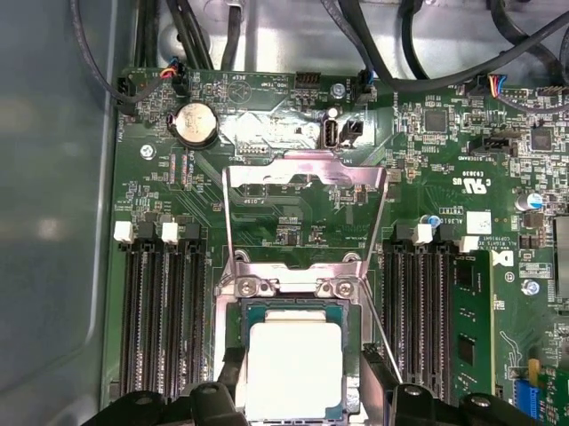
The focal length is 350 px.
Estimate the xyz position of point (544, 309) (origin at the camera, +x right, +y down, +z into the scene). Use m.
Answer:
(0.134, 0.048, 0.179)

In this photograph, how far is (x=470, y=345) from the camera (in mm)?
154

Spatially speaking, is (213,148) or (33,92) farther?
(213,148)

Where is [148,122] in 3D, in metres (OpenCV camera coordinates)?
(-0.067, -0.047, 0.176)

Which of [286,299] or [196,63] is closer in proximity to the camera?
[286,299]

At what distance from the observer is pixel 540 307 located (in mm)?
179

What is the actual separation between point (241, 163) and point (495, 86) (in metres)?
0.129

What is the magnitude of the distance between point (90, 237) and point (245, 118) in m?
0.092

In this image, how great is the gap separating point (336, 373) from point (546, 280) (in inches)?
4.70

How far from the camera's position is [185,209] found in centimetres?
17.3

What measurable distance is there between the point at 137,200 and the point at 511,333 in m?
0.199

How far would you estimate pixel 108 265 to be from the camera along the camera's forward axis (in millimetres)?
167

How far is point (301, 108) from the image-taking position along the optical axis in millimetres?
181

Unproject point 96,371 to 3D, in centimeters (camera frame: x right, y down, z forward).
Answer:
(-8.6, 7.2, 16.2)

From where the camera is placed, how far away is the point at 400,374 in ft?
0.551

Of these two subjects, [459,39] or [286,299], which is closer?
[286,299]

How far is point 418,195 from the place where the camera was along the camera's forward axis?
0.591 ft

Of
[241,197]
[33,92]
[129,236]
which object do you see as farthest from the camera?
[241,197]

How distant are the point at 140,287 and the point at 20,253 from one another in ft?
0.200

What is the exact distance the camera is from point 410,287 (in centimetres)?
17.2

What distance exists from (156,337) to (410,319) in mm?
122

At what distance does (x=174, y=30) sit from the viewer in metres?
0.196

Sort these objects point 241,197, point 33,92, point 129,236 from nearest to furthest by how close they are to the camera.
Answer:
1. point 33,92
2. point 129,236
3. point 241,197
